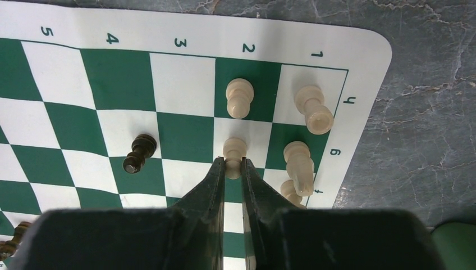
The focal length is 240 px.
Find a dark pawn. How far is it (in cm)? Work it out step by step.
Location: (144, 143)
Opposite edges: (124, 170), (151, 137)
Apparent size = sqrt((151 - 124)^2 + (170 - 137)^2) = 43 px
Actual size ≈ 2.8 cm
Distance from the camera = focal length * actual size / apparent size = 240 * 2.8 / 43 = 15.6 cm
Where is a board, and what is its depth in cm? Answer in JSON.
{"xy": [114, 75], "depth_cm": 14.2}
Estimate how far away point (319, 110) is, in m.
0.12
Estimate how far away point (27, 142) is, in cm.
17.1
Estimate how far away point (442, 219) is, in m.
0.19
